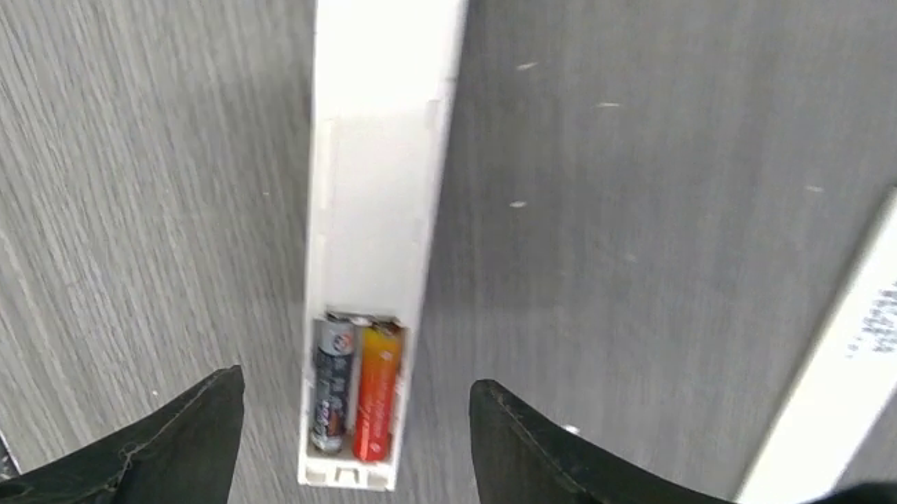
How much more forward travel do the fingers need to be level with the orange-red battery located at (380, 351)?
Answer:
1.1 cm
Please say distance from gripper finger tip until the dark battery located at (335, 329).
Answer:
1.5 cm
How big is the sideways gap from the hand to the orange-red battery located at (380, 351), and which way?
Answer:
Right by 0.7 cm
